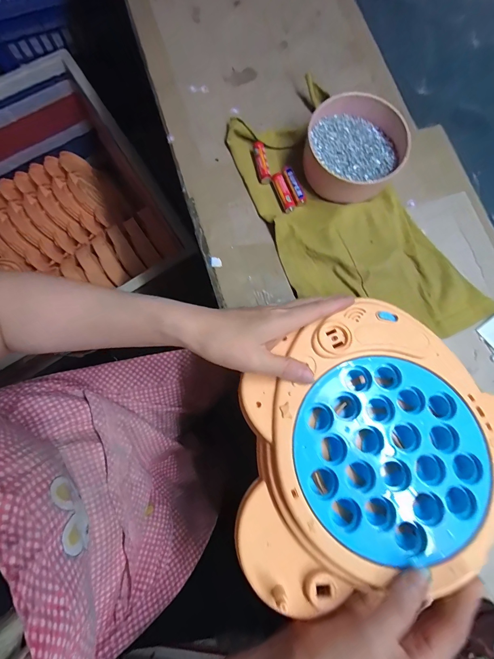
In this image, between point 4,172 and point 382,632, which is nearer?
point 382,632

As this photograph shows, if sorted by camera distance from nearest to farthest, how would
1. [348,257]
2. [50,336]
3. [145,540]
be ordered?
1. [50,336]
2. [348,257]
3. [145,540]

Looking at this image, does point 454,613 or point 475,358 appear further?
point 475,358

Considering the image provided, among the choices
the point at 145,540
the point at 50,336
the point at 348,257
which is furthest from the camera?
the point at 145,540

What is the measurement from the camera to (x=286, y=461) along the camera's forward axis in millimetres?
265

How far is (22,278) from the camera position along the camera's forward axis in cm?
29.2

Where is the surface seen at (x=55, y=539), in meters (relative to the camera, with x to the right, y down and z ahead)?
(-0.144, 0.158, 0.228)

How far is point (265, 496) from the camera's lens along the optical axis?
271 mm

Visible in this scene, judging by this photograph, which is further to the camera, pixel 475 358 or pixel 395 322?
pixel 475 358

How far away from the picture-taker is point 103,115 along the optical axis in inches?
33.62

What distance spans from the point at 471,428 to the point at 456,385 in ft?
0.128

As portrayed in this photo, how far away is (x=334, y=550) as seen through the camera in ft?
0.786

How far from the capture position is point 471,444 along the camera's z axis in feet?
0.866

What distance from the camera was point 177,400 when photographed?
47.1 cm

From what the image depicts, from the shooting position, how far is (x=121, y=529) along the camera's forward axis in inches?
14.80

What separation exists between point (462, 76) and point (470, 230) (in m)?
0.236

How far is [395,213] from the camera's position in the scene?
1.194 feet

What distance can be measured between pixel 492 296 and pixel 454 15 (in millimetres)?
425

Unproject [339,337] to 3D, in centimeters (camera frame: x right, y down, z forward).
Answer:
(9.0, 0.8, 29.6)

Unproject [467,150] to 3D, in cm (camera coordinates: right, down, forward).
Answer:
(28.8, -23.4, 39.6)

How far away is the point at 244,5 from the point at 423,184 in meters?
0.353

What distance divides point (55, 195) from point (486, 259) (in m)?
1.039

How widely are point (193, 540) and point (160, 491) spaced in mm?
88
